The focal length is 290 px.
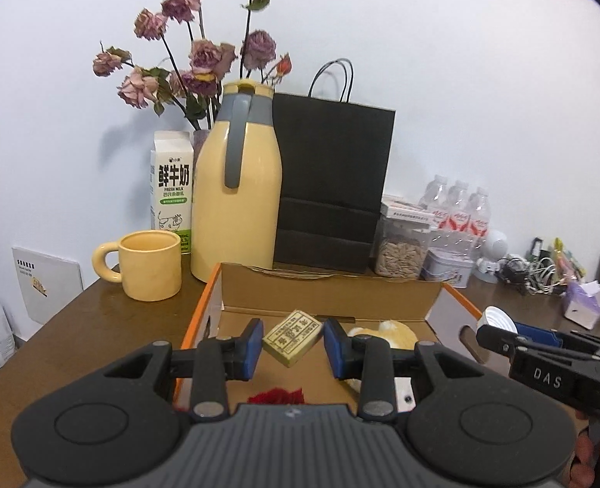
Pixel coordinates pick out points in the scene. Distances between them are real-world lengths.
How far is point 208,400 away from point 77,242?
911 millimetres

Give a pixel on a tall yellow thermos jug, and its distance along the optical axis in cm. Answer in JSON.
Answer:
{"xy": [238, 196], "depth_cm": 39.2}

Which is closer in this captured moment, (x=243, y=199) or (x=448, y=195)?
(x=243, y=199)

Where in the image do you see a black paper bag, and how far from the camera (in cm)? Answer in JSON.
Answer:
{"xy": [331, 181], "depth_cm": 53.0}

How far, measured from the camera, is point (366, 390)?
67mm

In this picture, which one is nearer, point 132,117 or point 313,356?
point 313,356

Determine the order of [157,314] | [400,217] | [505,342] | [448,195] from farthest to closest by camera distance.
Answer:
[448,195], [400,217], [157,314], [505,342]

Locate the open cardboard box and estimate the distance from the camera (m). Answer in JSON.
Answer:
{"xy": [331, 293], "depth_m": 0.379}

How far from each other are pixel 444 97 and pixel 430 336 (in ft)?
1.774

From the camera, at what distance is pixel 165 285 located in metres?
0.369

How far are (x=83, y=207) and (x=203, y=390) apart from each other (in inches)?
33.65

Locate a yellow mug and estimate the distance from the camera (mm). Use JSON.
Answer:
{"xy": [149, 266], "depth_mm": 346}

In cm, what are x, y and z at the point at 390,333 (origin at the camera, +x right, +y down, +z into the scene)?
(9.3, 9.1, 27.8)

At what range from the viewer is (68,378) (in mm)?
196

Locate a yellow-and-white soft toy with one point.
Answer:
(389, 332)

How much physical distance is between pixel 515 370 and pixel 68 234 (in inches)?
40.09

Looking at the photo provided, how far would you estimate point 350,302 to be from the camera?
15.21 inches

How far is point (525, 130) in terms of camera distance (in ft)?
1.868

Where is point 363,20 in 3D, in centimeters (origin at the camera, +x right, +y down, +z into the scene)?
(14.9, -51.5, 50.9)

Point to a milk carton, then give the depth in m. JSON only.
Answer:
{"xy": [171, 188], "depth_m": 0.477}

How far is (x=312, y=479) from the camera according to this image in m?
0.038

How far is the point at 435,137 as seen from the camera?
0.596 m

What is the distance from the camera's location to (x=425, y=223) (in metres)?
0.506
